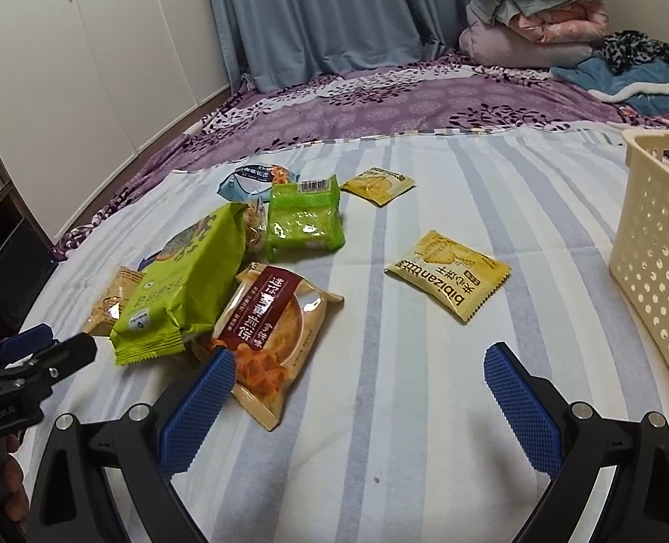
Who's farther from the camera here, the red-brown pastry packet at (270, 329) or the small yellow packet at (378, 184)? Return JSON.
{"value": "small yellow packet"}
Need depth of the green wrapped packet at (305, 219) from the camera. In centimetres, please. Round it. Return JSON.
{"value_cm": 26}
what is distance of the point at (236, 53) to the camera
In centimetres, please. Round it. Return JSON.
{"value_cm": 120}
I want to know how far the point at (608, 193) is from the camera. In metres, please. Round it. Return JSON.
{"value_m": 0.22}
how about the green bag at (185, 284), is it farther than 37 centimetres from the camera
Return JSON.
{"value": false}
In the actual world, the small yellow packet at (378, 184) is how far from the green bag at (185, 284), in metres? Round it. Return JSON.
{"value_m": 0.22}
